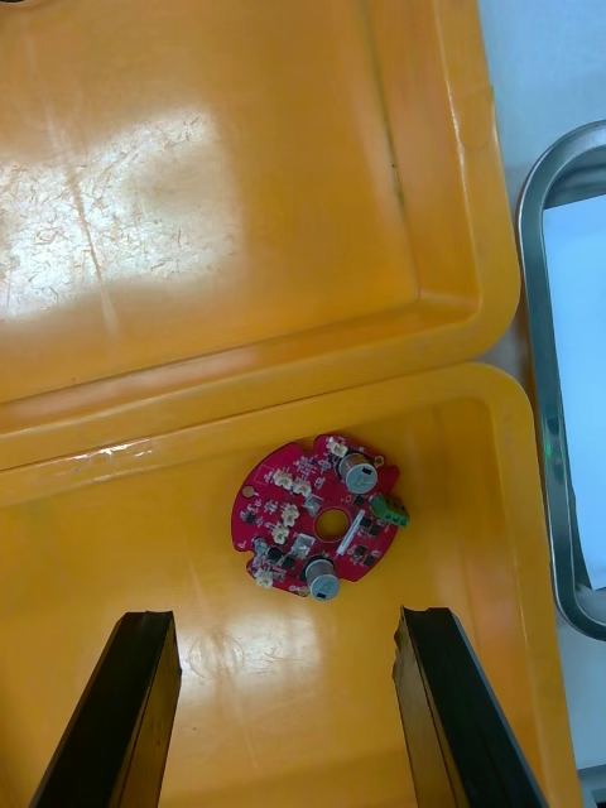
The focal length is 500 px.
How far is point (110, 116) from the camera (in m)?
0.23
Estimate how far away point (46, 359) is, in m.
0.25
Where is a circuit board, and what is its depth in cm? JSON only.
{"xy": [278, 511], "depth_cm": 25.5}
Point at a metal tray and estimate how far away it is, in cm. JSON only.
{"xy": [580, 164], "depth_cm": 21.7}
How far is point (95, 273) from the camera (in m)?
0.24
